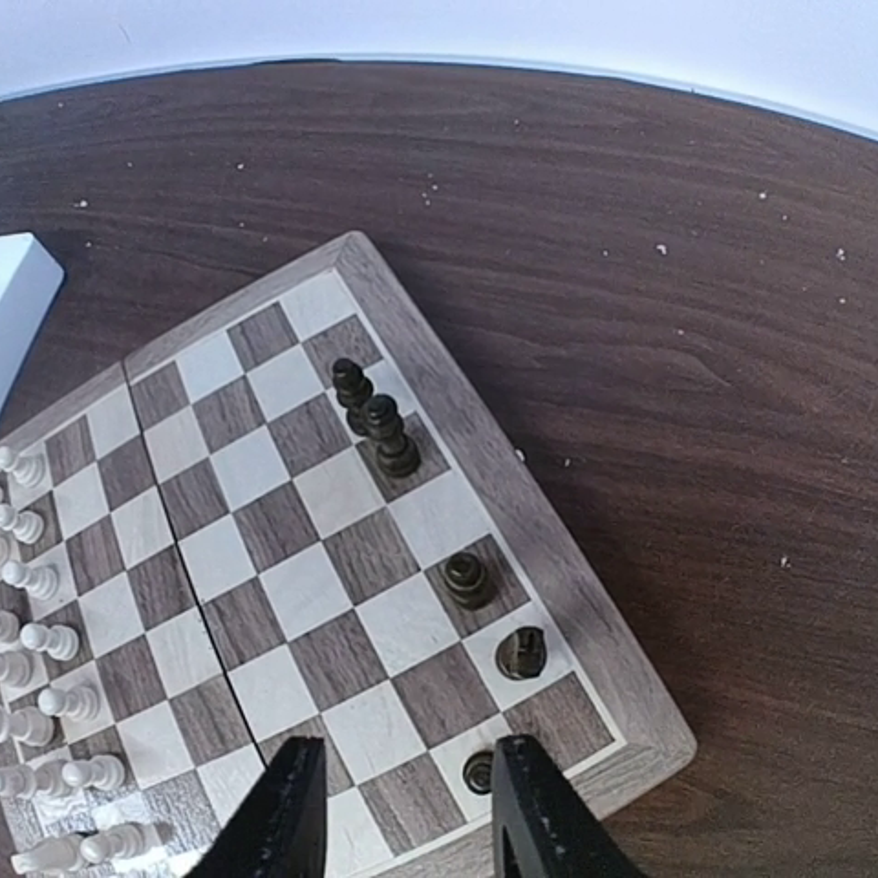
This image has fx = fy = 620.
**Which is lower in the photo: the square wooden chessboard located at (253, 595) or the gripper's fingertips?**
the gripper's fingertips

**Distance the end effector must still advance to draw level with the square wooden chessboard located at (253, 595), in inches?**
5.1

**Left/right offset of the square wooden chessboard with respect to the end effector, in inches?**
left by 2.4

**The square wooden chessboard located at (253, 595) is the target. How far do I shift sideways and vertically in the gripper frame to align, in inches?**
left by 2.4 / down by 2.7

